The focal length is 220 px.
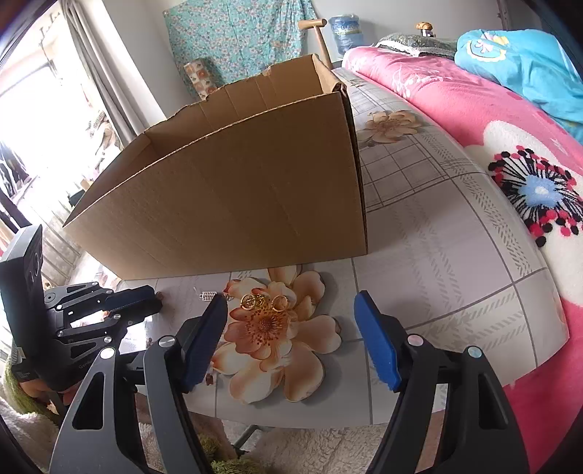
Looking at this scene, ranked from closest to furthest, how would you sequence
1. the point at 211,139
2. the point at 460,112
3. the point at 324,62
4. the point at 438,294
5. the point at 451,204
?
the point at 211,139 → the point at 438,294 → the point at 451,204 → the point at 460,112 → the point at 324,62

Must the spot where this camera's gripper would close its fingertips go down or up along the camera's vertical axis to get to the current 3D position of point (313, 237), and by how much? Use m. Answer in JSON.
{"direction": "up", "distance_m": 0.039}

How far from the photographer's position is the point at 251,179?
0.104 m

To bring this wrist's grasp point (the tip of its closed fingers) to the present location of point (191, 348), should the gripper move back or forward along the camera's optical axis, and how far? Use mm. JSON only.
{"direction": "back", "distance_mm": 60}

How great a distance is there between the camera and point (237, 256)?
16.3 cm

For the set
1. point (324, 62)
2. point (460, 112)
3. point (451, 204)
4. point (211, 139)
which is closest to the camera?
point (211, 139)

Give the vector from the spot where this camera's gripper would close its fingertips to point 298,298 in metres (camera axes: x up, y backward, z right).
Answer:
(-0.003, -0.022, 0.006)

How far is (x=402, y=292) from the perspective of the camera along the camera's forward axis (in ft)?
0.407

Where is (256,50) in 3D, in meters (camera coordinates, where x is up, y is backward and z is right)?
(1.705, -1.445, -0.292)

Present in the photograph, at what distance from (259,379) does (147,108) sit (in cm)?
204.3

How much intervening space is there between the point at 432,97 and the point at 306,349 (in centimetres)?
36.8

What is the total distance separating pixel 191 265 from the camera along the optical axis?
180 millimetres

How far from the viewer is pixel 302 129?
0.268 ft

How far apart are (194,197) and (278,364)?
0.367 ft

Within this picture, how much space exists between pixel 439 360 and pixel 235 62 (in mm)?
2303

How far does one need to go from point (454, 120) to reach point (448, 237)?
0.191m

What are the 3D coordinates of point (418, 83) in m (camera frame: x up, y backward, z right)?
(0.277, -0.271, 0.228)

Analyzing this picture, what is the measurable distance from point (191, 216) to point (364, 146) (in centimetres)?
20.0

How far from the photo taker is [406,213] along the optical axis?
15.3 cm

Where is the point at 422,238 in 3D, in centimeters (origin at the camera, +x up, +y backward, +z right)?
(0.2, -13.5, 9.2)

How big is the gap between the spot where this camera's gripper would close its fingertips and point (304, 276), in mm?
35

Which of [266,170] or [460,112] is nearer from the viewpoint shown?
[266,170]

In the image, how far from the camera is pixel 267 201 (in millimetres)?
115

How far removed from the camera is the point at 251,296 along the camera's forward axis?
0.538ft

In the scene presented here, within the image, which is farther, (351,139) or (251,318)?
(251,318)

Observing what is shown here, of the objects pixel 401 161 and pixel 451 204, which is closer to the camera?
pixel 451 204

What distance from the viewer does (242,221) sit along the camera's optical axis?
130 mm
